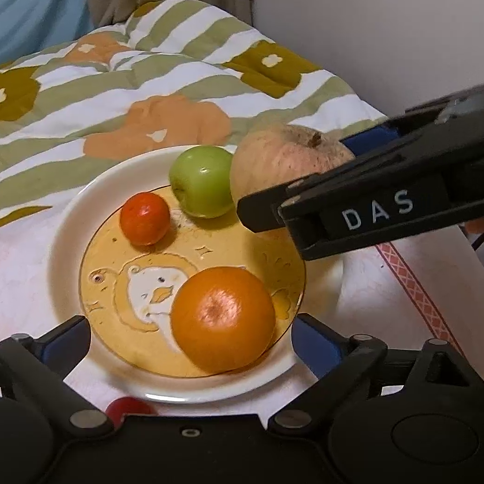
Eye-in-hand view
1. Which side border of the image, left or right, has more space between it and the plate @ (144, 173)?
right
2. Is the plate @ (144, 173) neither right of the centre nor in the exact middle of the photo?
yes
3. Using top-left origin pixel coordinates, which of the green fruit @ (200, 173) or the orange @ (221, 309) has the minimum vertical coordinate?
the green fruit
